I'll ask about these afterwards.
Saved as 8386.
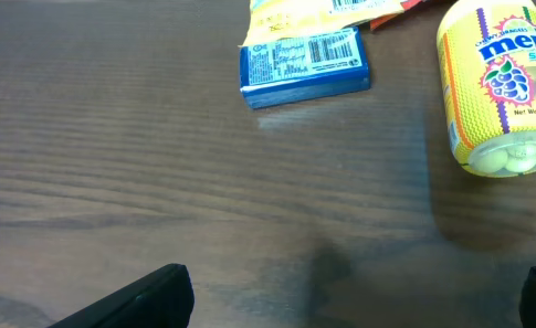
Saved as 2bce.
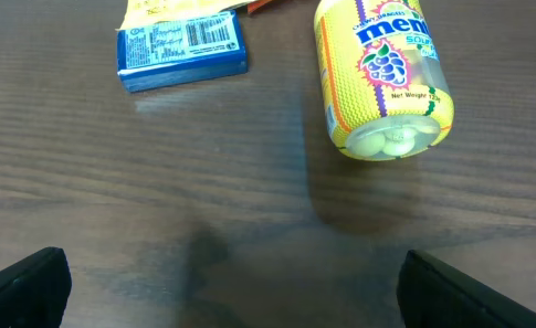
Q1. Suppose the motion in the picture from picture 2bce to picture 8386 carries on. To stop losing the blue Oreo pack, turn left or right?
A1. right

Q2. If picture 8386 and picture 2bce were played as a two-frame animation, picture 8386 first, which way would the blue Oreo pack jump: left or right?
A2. left

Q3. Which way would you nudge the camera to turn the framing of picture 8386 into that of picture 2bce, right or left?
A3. right

